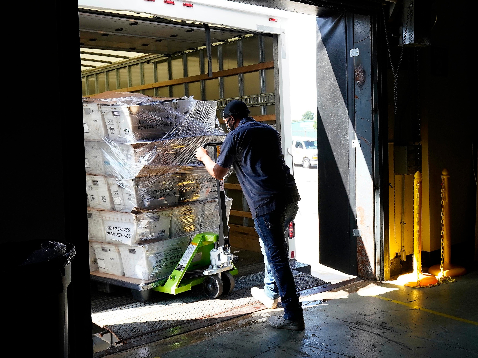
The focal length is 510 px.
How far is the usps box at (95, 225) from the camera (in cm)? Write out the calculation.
Edges: (95, 209), (96, 240)
Actual size ≈ 36.3 cm
Size in pixels = √((96 - 95)² + (240 - 209)²) = 31 px
Depth = focal length × actual size / size in pixels = 510 × 36.3 / 31 = 597.2 cm
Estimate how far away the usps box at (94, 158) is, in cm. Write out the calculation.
Edges: (94, 141), (95, 175)
Actual size ≈ 38.6 cm
Size in pixels = √((95 - 94)² + (175 - 141)²) = 34 px
Depth = focal length × actual size / size in pixels = 510 × 38.6 / 34 = 579.0 cm
